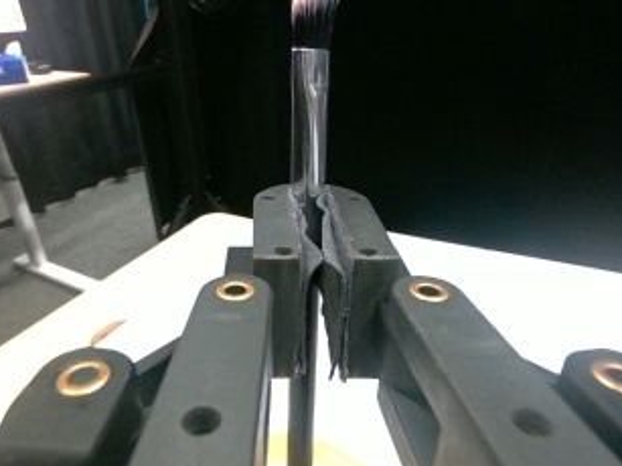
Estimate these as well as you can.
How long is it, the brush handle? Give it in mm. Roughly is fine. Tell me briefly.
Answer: Best guess, 37 mm.
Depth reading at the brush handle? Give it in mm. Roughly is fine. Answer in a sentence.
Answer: That's 102 mm.
